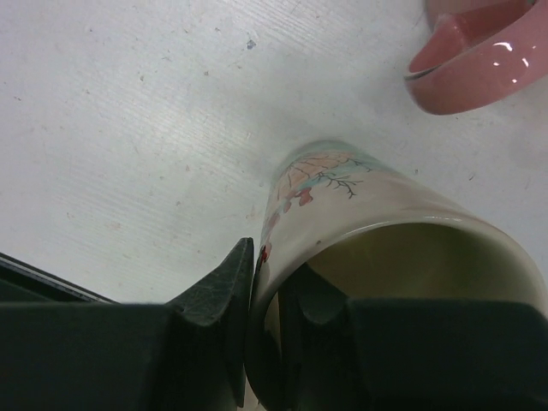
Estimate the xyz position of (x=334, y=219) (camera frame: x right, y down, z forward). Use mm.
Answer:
(17, 4, 94)

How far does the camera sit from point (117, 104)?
20.9 cm

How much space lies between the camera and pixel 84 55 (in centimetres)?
19.8

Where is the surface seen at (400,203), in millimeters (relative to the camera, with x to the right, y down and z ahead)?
(36, 0, 93)

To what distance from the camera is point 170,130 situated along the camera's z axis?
0.21 meters

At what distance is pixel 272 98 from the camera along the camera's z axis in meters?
0.20

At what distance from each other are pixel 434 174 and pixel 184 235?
0.583 ft

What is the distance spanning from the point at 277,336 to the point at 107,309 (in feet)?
0.31

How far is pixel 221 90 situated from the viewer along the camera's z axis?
0.671ft

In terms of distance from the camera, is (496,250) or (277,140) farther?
(277,140)

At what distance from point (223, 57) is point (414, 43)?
11.1 cm

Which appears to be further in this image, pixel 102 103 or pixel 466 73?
pixel 102 103

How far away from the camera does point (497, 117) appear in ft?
0.68

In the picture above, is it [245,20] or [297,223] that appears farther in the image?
[245,20]

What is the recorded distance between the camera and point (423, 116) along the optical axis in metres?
0.21

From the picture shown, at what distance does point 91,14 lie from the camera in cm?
19.0

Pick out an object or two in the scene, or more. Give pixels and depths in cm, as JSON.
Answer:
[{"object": "mug", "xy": [360, 214], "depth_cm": 9.1}]

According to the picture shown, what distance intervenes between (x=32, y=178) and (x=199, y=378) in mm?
241
